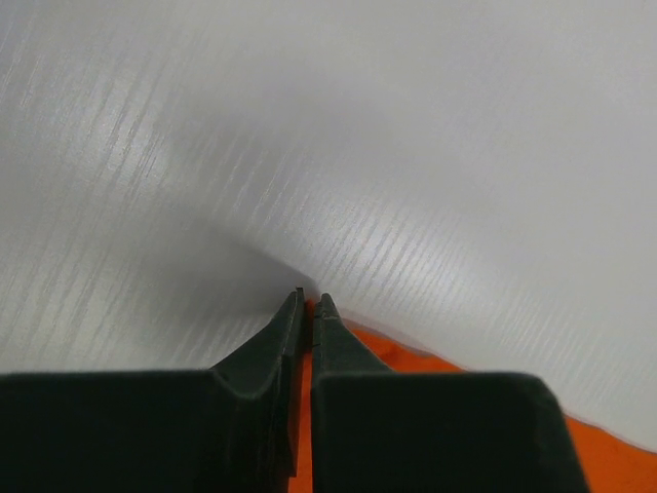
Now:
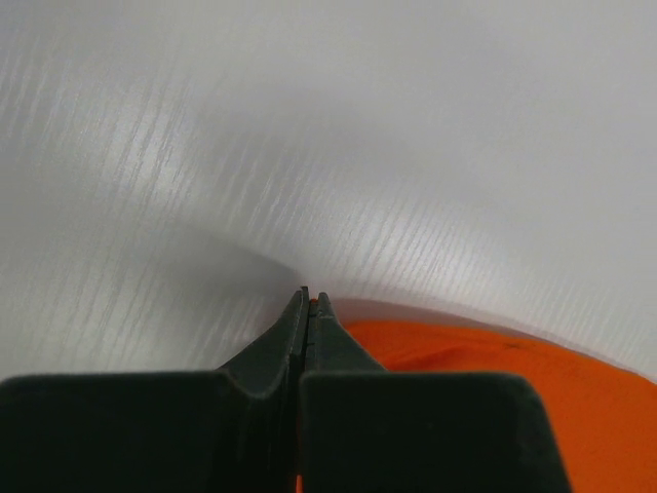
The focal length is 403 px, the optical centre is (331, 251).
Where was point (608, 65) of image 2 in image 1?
[598, 129]
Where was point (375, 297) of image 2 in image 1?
hidden
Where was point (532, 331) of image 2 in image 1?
hidden
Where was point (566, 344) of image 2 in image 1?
hidden
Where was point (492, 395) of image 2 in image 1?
on the gripper
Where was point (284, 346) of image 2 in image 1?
on the gripper
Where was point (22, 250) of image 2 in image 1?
out of view
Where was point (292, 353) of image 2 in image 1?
on the gripper
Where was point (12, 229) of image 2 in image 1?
out of view
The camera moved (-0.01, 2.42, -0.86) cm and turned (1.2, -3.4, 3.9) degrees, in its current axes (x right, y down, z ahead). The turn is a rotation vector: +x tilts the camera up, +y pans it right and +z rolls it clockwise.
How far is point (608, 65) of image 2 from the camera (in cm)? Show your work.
Match in image 1: (598, 129)
Lens distortion: small
Without the rotation = (598, 129) rotated by (-1.2, 3.4, -3.9) degrees = (623, 114)
Parallax in y = 114 - 65 = 49 px
Pixels from centre = 114 - 251 = -137 px
Depth = (focal length · move down - pixels from centre · move ahead) / parallax = (403 · 2.42 - (-137) · (-0.86)) / 49 = (975.26 - 117.82) / 49 = 857.44 / 49 = 17.5 cm
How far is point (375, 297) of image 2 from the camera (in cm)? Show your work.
Match in image 1: hidden, so can't triangulate
Estimated depth ≈ 16.9 cm
